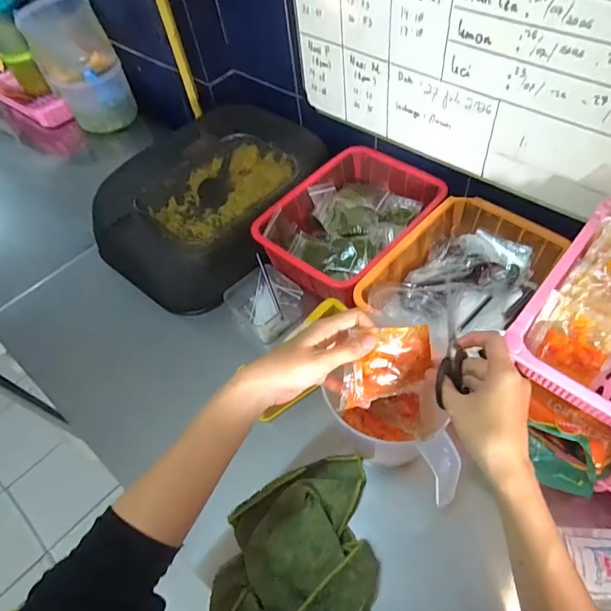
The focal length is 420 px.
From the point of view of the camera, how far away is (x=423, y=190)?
2.588ft

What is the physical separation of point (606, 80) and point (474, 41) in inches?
6.87

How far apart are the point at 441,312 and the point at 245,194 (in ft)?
1.580

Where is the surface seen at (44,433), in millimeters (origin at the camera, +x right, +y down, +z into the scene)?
(-1030, 514, 1711)

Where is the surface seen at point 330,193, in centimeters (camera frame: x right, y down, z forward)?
(5.1, -21.4, 83.5)

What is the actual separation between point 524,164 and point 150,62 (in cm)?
95.8

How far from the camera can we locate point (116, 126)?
46.30 inches

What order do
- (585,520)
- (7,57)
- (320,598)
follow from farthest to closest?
(7,57)
(585,520)
(320,598)

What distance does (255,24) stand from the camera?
95.2cm

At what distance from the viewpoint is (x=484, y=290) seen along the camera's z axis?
667 millimetres

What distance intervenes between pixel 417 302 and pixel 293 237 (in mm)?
272

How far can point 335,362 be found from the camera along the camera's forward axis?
1.240ft

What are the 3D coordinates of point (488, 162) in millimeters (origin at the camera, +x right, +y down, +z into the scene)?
(290, -223, 664)

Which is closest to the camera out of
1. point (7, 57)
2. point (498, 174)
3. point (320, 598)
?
point (320, 598)

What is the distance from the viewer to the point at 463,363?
40.0 centimetres

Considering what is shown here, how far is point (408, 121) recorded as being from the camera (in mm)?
730

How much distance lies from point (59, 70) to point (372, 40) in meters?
0.792

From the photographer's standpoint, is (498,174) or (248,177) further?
(248,177)

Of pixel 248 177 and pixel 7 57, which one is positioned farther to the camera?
pixel 7 57

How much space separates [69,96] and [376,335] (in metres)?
1.057

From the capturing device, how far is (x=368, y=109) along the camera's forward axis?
781 mm

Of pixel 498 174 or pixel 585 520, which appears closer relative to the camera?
pixel 585 520

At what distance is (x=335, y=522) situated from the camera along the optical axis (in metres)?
0.508
